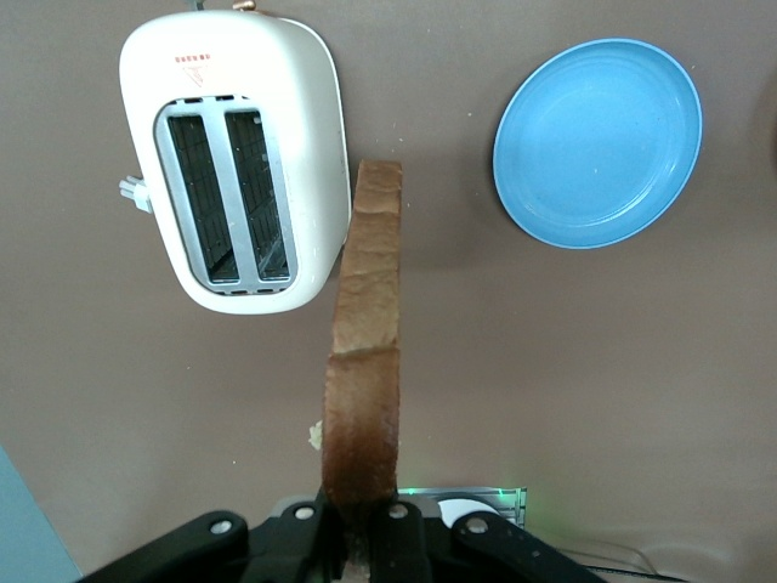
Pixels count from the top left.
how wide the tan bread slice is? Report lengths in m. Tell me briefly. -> In reality, the tan bread slice is 0.018 m wide.
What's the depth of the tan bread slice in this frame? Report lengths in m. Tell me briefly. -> The range from the camera to the tan bread slice is 0.121 m.
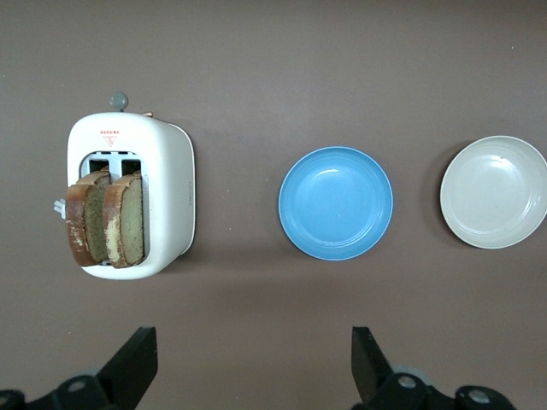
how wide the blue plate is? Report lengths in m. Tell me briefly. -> In reality, the blue plate is 0.199 m wide.
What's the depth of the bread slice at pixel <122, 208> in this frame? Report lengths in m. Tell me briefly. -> The range from the camera to the bread slice at pixel <122, 208> is 0.369 m.
